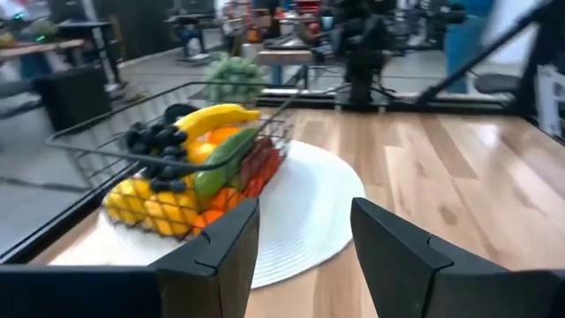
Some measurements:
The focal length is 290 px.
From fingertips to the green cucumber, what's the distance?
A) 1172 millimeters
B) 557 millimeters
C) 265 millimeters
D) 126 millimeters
C

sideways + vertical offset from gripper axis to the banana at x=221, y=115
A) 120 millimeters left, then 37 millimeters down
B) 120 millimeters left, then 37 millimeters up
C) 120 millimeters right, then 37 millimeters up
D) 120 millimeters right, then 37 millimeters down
A

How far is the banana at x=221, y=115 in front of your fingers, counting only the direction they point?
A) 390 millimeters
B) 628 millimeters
A

